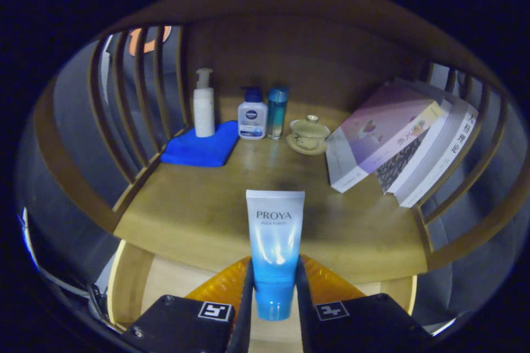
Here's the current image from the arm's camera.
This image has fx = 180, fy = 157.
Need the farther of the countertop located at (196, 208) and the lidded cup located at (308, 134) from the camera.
lidded cup
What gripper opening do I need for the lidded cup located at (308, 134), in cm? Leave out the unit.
6.8
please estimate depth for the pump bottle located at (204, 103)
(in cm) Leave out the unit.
29.0
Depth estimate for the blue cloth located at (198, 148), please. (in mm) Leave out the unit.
290
